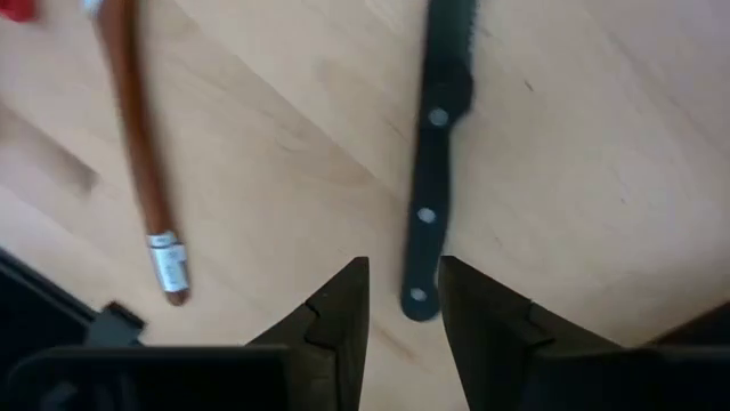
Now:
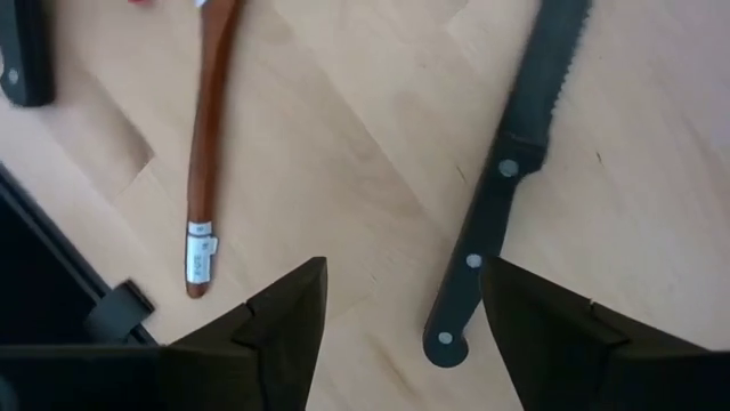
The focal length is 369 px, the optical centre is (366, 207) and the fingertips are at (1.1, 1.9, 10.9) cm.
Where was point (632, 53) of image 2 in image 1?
out of view
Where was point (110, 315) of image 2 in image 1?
[104, 338]
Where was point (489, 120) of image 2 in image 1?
[412, 72]
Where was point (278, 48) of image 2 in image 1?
[186, 43]
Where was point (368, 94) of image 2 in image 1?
[289, 70]
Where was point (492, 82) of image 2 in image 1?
[406, 33]
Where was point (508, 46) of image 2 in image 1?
out of view
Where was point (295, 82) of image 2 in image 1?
[214, 76]
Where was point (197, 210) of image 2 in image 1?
[154, 222]
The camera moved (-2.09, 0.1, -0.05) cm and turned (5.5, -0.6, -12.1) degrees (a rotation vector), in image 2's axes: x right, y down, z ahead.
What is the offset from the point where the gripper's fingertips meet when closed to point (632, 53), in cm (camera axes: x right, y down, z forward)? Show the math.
Same point in image 1: out of view, so can't triangulate
Estimated depth ≈ 12.8 cm
Right of the camera ≈ 9.4 cm
Down from the camera ≈ -5.4 cm
Offset = (right, down, depth) - fingertips = (9.4, -5.4, 12.8) - (1.1, 1.9, 10.9) = (8.3, -7.3, 1.9) cm
Between the fingers? no
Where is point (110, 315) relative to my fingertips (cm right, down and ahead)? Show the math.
Same point in image 1: (104, 338)
Lens distortion: small
With the camera's turn undone = (104, 338) rotated by (-5.5, 0.6, 12.1) degrees = (76, 318)
Parallax in x = 76 - 110 = -34 px
Pixels from centre = 76 - 366 = -290 px
Depth = (focal length × move right - pixels from centre × move ahead) / parallax = (369 × (-2.09) - (-290) × (-0.05)) / (-34) = (-771.21 - 14.5) / (-34) = -785.71 / (-34) = 23.1 cm
Right of the camera ≈ -16.3 cm
Down from the camera ≈ 6.9 cm
Offset = (right, down, depth) - fingertips = (-16.3, 6.9, 23.1) - (1.1, 1.9, 10.9) = (-17.4, 5.0, 12.2) cm
Between the fingers? no
